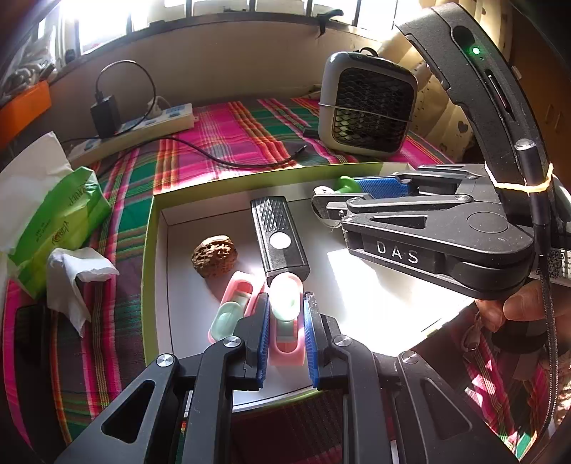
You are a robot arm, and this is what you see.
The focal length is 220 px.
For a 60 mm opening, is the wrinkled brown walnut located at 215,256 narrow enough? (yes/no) Yes.
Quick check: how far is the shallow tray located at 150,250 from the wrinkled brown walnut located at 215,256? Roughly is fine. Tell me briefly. ~42 mm
